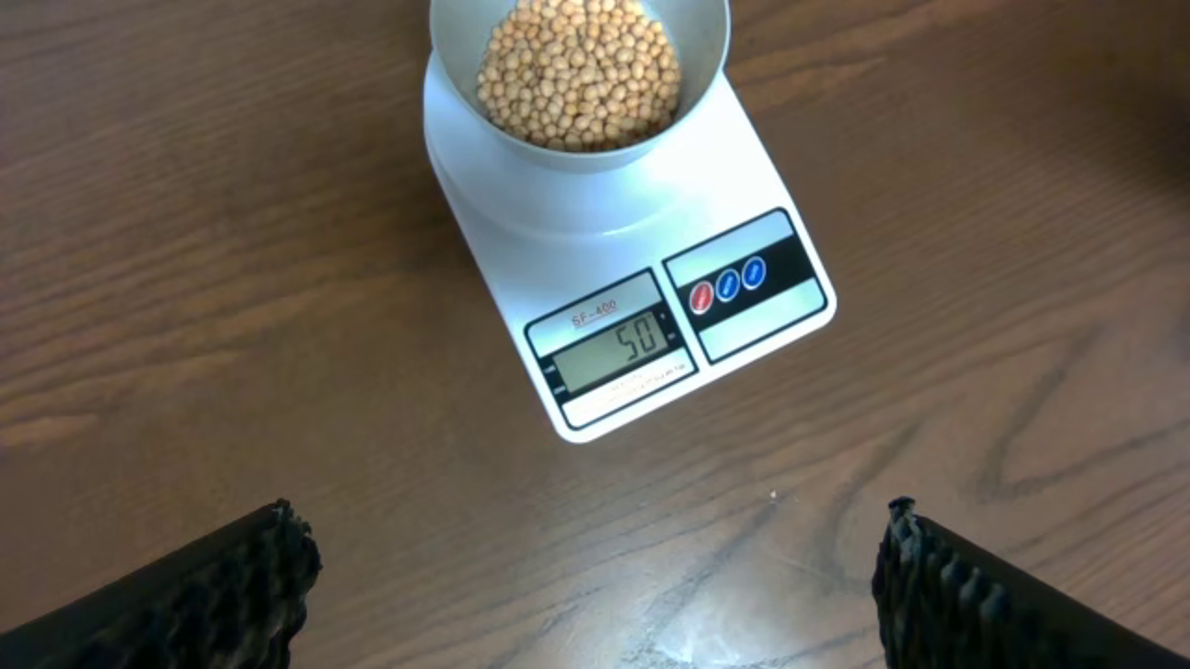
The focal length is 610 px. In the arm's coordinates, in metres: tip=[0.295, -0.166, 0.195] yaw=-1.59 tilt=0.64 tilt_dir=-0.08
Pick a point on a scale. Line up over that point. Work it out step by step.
Scale: at (651, 266)
Going straight down, the gripper lands at: (575, 479)
Error right in the picture ≈ 0.034 m
Error up in the picture ≈ 0.100 m
Picture right, in the arm's axes = (cos(yaw), sin(yaw)) = (cos(-1.59), sin(-1.59)) = (-0.019, -1.000)
Picture up, in the arm's axes = (-sin(yaw), cos(yaw)) = (1.000, -0.019)
Move = error right · picture right + error up · picture up = 0.034 · (-0.019, -1.000) + 0.100 · (1.000, -0.019) = (0.099, -0.036) m
Goal = tip + move = (0.295, -0.166) + (0.099, -0.036) = (0.394, -0.202) m
Length of the move = √(0.099² + (-0.036)²) = 0.105 m
Lined up already (within 0.02 m)? 0.105 ≥ 0.02, so no
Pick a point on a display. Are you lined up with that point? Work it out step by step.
Display: at (629, 342)
Going straight down, the gripper lands at: (575, 479)
Error right in the picture ≈ 0.024 m
Error up in the picture ≈ 0.063 m
Picture right, in the arm's axes = (cos(yaw), sin(yaw)) = (cos(-1.59), sin(-1.59)) = (-0.019, -1.000)
Picture up, in the arm's axes = (-sin(yaw), cos(yaw)) = (1.000, -0.019)
Move = error right · picture right + error up · picture up = 0.024 · (-0.019, -1.000) + 0.063 · (1.000, -0.019) = (0.063, -0.025) m
Goal = tip + move = (0.295, -0.166) + (0.063, -0.025) = (0.358, -0.191) m
Length of the move = √(0.063² + (-0.025)²) = 0.068 m
Lined up (within 0.02 m)? 0.068 ≥ 0.02, so no
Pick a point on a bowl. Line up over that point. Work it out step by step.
Bowl: at (703, 28)
Going straight down, the gripper lands at: (575, 479)
Error right in the picture ≈ 0.050 m
Error up in the picture ≈ 0.192 m
Picture right, in the arm's axes = (cos(yaw), sin(yaw)) = (cos(-1.59), sin(-1.59)) = (-0.019, -1.000)
Picture up, in the arm's axes = (-sin(yaw), cos(yaw)) = (1.000, -0.019)
Move = error right · picture right + error up · picture up = 0.050 · (-0.019, -1.000) + 0.192 · (1.000, -0.019) = (0.191, -0.054) m
Goal = tip + move = (0.295, -0.166) + (0.191, -0.054) = (0.486, -0.220) m
Length of the move = √(0.191² + (-0.054)²) = 0.198 m
Lined up already (within 0.02 m)? 0.198 ≥ 0.02, so no
